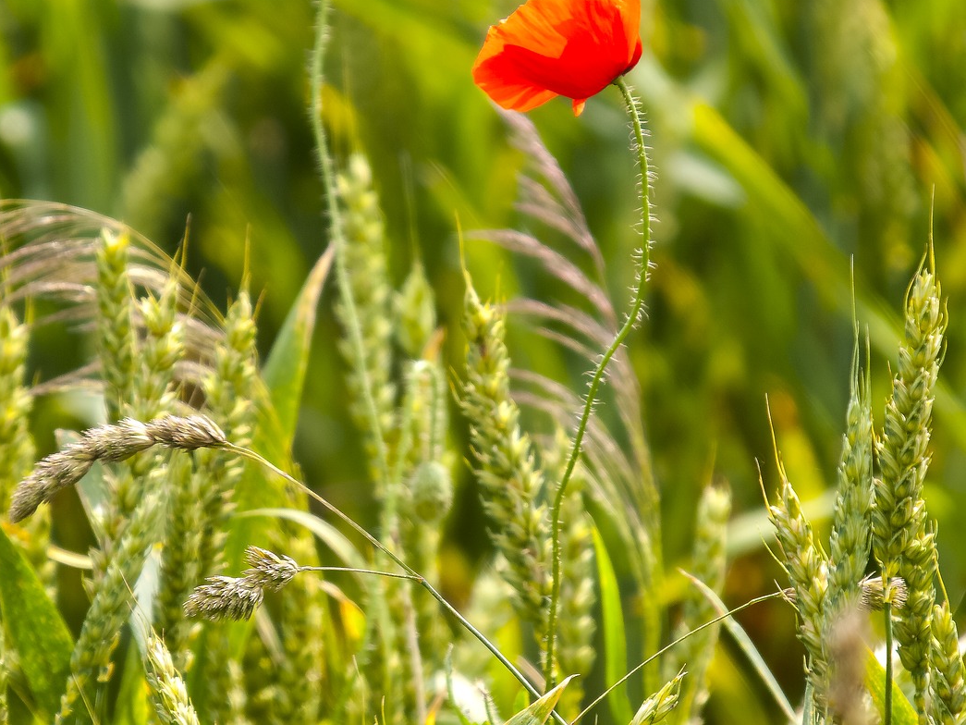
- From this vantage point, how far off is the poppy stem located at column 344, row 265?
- It's about 55.9 cm away.
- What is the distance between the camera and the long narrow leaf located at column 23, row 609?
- That's 54.3 cm.
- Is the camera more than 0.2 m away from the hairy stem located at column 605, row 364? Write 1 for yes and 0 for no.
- 1
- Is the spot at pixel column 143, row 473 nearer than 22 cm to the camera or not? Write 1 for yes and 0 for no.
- 0
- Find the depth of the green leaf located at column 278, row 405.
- Its depth is about 62.3 cm.
